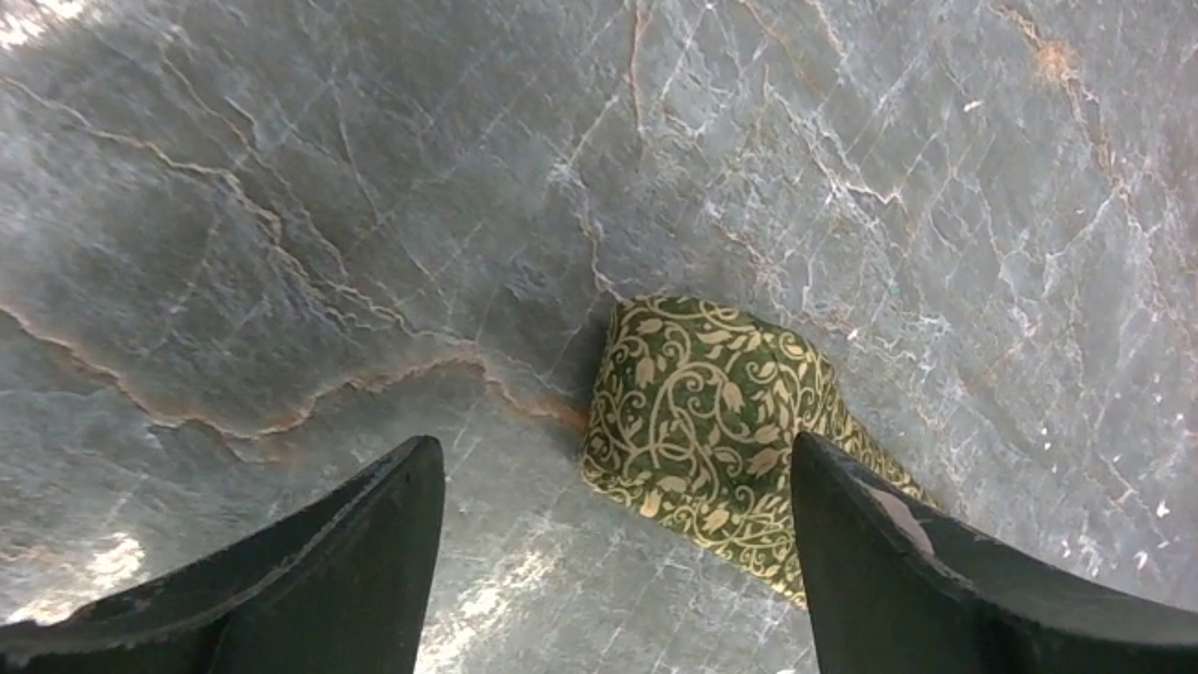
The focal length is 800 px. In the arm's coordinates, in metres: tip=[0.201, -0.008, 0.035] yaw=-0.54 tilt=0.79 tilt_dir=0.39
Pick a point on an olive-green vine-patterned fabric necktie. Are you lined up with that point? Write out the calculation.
Olive-green vine-patterned fabric necktie: at (717, 385)
Spot straight below the gripper: (542, 408)
Error right in the picture ≈ 0.023 m
Error up in the picture ≈ 0.010 m
Picture right, in the arm's axes = (cos(yaw), sin(yaw)) = (cos(-0.54), sin(-0.54)) = (0.858, -0.514)
Picture up, in the arm's axes = (-sin(yaw), cos(yaw)) = (0.514, 0.858)
Move = error right * picture right + error up * picture up = 0.023 * (0.858, -0.514) + 0.010 * (0.514, 0.858) = (0.025, -0.003) m
Target = tip + move = (0.201, -0.008) + (0.025, -0.003) = (0.226, -0.011) m
Distance to move = sqrt(0.025^2 + (-0.003)^2) = 0.025 m
Lined up (within 0.02 m)? 0.025 >= 0.02, so no
